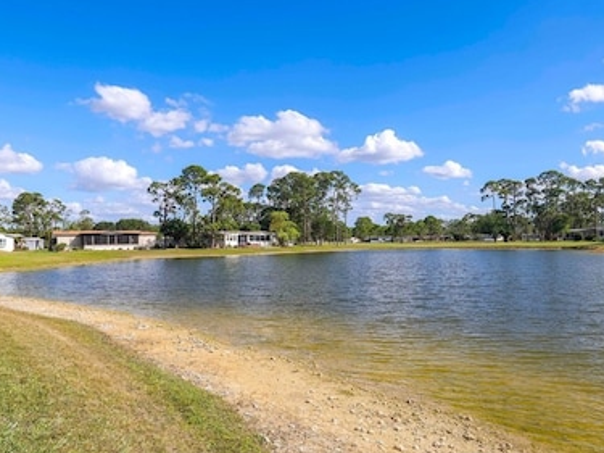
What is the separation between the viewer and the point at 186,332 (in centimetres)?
1826

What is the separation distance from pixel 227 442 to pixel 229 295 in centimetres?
2464

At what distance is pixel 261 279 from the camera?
42.4 m

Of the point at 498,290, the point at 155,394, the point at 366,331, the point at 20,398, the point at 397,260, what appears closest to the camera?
the point at 20,398

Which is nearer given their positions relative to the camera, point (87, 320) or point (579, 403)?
point (579, 403)

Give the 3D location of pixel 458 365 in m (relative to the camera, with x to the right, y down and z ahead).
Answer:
(4.59, 4.11, 13.52)

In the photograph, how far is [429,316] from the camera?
859 inches

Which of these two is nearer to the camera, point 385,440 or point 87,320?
point 385,440

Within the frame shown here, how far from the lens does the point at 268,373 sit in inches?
487

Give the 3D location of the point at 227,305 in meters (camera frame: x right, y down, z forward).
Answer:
(-4.24, 4.62, 26.81)

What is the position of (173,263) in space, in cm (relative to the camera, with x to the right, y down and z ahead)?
(-1896, 570, 6925)

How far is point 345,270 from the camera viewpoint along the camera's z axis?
52.5 metres

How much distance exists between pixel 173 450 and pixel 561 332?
54.1ft

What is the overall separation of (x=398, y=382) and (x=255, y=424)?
502 centimetres

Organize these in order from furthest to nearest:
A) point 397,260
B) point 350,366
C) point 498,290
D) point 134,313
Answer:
point 397,260, point 498,290, point 134,313, point 350,366

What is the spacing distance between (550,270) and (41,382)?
160ft

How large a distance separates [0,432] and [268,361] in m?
8.38

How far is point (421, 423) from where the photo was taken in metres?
8.98

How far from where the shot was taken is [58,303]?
26282 millimetres

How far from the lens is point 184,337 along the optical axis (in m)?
17.0

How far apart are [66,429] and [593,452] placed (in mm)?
8506

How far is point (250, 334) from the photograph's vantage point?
61.3ft
